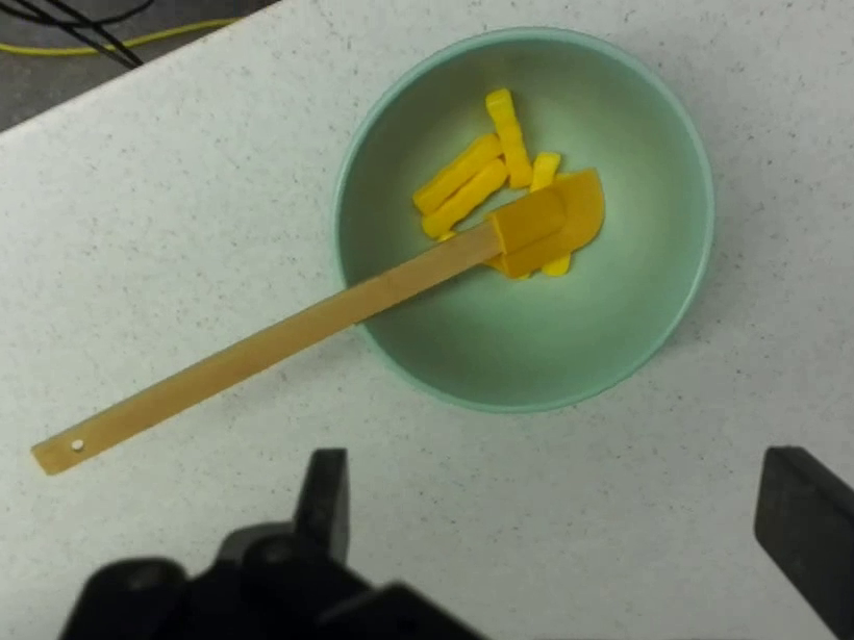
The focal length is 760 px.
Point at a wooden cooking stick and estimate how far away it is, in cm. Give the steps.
Position in the image: (268, 347)
Edge pixels: (39, 461), (497, 234)
Size in pixels = √((497 - 39)² + (461 - 234)²) = 511 px
Actual size ≈ 22.5 cm
Depth = focal length × actual size / size in pixels = 760 × 22.5 / 511 = 33.5 cm
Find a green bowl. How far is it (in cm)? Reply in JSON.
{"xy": [508, 344], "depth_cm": 41.1}
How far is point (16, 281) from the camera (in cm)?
42.5
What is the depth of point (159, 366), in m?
0.45
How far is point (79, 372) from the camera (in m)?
0.45
